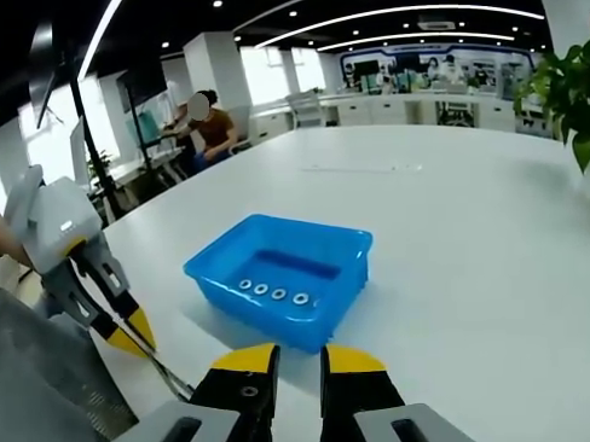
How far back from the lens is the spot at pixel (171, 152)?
2.053 m.

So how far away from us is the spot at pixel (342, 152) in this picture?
0.706 m.

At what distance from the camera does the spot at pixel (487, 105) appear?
1.712 m.

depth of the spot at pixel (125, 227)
0.570 m.

